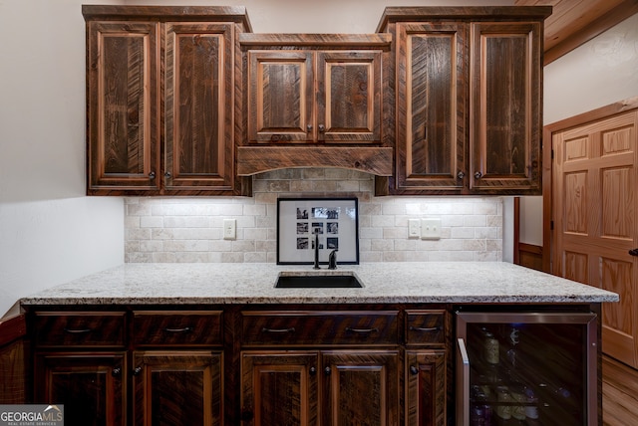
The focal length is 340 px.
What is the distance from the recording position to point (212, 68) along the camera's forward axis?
1844 millimetres

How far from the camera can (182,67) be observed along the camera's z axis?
1847 millimetres

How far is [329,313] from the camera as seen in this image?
151cm

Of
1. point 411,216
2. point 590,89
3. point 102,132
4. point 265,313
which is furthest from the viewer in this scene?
point 590,89

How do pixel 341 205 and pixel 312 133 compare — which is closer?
pixel 312 133

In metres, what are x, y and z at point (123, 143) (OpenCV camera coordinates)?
(-1.06, -0.38, 1.86)

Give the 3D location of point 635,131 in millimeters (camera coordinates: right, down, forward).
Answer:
(2577, -661, 2781)

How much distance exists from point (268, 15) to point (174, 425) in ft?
7.78

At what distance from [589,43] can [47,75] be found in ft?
14.0

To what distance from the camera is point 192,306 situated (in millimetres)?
1510

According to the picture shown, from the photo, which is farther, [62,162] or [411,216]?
[411,216]

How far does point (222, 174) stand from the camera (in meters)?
1.86

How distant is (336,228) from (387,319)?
0.82 meters

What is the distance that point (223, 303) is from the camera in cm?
149

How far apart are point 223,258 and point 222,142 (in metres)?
0.78

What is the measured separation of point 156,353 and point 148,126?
1.16 m

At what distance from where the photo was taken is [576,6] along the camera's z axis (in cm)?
278

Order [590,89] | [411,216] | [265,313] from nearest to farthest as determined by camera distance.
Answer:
[265,313], [411,216], [590,89]

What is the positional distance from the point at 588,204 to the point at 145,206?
3.87 m

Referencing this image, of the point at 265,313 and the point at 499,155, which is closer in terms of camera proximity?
the point at 265,313

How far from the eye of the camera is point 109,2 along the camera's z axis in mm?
2053

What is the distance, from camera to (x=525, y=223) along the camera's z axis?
4.25 meters

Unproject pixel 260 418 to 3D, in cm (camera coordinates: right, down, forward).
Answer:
(-26, 91, 151)
